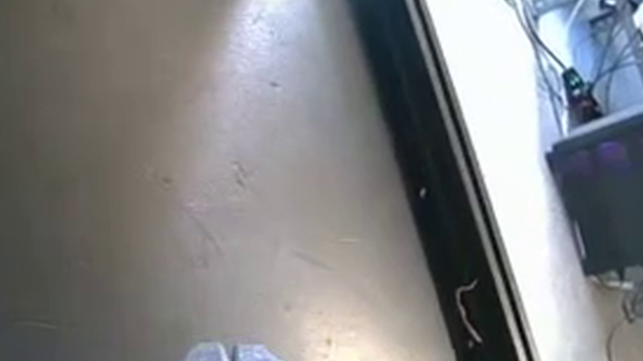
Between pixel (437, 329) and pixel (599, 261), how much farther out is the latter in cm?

238.0

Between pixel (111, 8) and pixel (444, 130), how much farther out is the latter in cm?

11.2

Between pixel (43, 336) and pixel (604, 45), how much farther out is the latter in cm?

291.6

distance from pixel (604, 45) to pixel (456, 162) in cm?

294.5

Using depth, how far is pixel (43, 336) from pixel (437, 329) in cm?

19.3

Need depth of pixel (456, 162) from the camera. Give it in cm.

36.1

